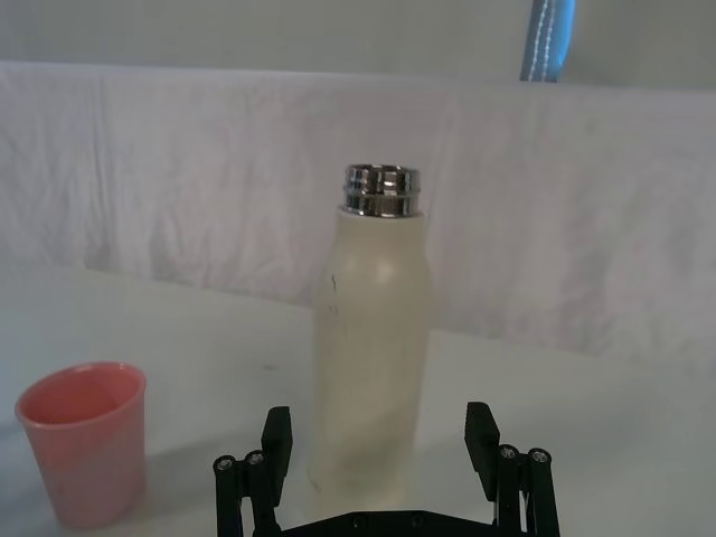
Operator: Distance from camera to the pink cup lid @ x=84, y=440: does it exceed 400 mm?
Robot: No
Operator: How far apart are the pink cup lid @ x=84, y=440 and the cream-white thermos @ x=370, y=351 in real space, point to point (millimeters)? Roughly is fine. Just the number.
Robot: 169
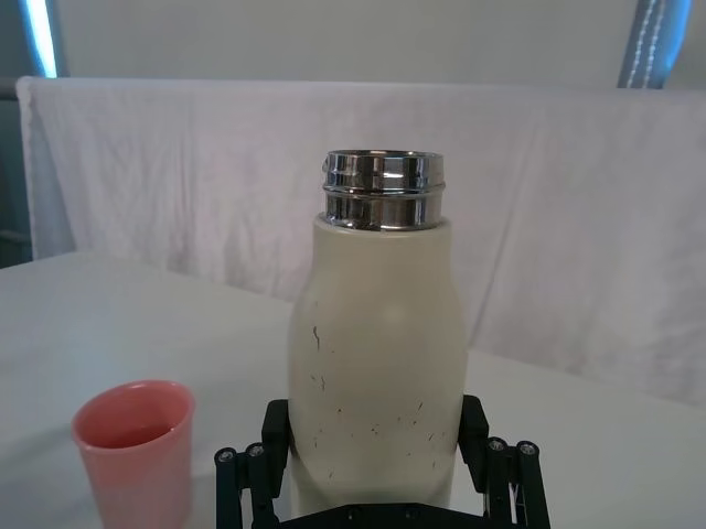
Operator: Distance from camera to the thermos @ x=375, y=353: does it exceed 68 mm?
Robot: Yes
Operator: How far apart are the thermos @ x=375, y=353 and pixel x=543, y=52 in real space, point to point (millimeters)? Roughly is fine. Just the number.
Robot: 739
